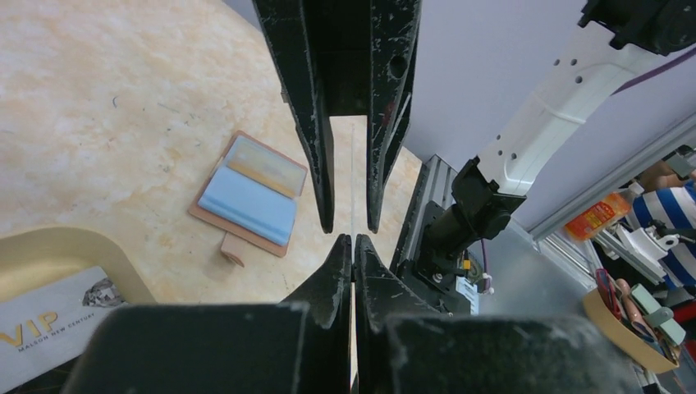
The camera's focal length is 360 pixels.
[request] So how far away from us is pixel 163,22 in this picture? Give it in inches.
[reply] 21.1 inches.
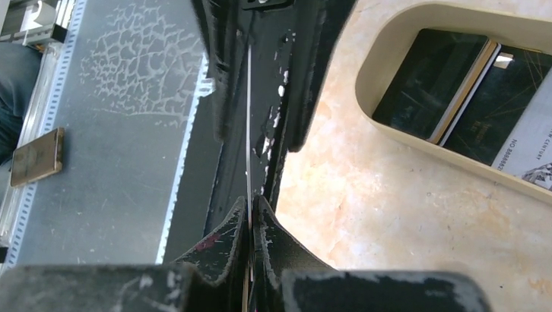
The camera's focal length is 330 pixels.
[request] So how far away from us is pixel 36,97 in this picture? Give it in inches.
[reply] 24.8 inches.
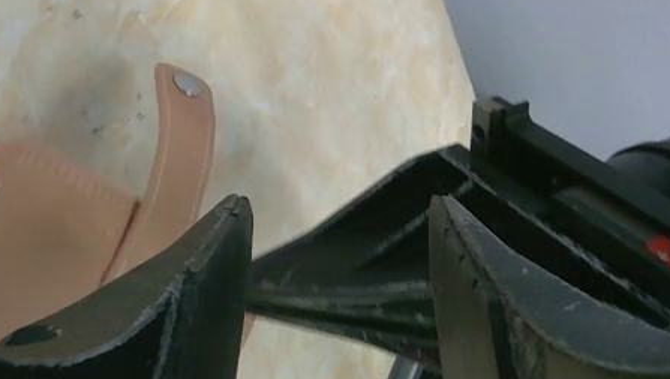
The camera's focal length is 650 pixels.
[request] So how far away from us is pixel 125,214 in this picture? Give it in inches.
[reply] 8.8 inches.
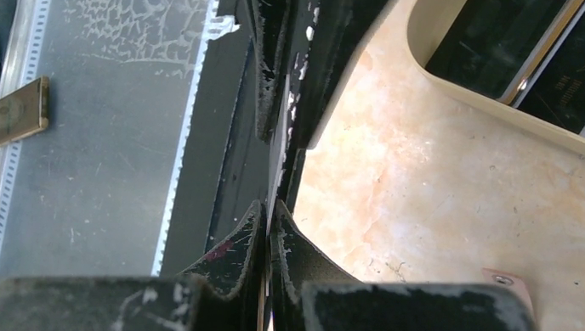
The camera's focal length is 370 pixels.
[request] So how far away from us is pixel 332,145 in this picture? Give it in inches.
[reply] 11.5 inches.
